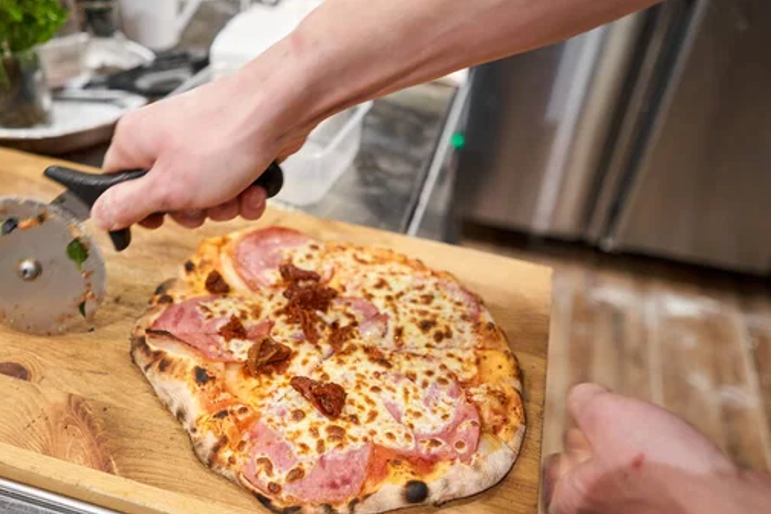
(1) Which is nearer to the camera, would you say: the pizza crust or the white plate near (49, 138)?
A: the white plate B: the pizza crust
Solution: B
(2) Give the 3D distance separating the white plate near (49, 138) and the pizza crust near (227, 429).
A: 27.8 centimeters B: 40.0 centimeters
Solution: B
